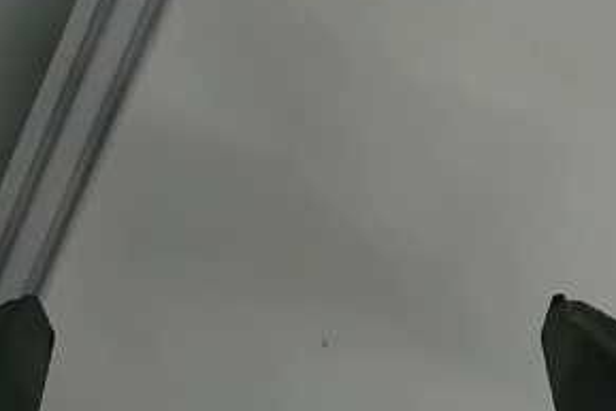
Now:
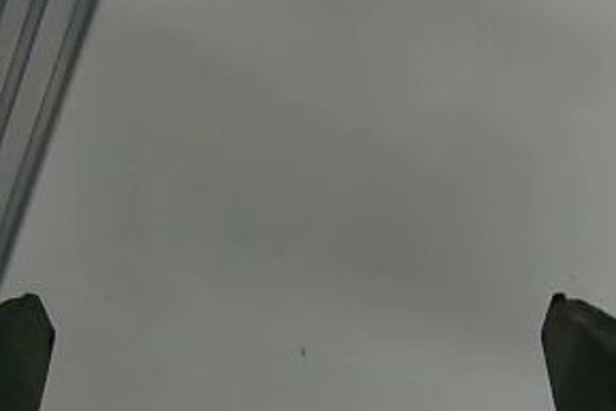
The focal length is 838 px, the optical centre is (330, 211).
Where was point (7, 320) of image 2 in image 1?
on the gripper
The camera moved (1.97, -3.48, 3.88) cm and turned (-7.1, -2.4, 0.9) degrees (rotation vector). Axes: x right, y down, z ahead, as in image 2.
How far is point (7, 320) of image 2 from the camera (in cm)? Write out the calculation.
Match in image 1: it moves with the camera, so can't triangulate
Depth: about 13.2 cm
